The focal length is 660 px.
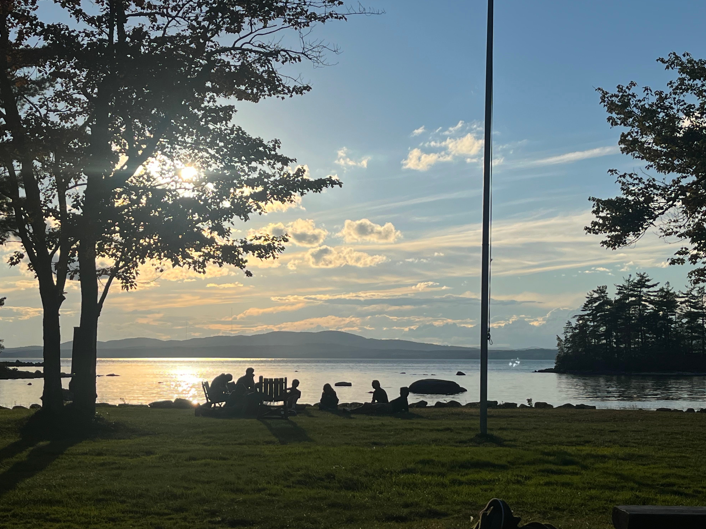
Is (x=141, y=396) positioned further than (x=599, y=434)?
Yes

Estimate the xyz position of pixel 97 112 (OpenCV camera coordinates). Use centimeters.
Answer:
(-686, -409, 1758)

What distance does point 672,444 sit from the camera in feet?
50.2

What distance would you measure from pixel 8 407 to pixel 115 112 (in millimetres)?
22359

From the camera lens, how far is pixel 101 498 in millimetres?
9369

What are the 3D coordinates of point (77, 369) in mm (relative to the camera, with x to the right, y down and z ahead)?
(-7923, 3027, 18817)

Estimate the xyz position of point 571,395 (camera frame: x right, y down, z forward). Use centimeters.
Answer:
(1789, 1070, 5374)

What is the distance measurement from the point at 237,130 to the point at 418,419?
10800 mm

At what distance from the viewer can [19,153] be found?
15672 mm

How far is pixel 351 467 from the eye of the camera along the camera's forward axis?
1173 centimetres

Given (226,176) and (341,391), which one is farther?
(341,391)

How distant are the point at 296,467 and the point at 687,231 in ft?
54.6

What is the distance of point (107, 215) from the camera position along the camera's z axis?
653 inches

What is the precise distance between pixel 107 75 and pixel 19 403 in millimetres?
30210

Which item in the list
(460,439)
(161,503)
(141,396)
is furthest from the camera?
(141,396)

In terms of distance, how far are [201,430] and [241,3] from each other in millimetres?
11415

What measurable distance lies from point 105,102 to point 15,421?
8.80 metres

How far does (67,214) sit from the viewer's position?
55.6 ft

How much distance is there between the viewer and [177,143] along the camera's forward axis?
1847 centimetres

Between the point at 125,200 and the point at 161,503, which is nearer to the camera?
the point at 161,503

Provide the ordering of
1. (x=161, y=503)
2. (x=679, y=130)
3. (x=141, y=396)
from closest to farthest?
(x=161, y=503) < (x=679, y=130) < (x=141, y=396)

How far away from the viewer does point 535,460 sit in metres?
12.9

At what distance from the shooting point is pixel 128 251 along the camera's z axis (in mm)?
18168
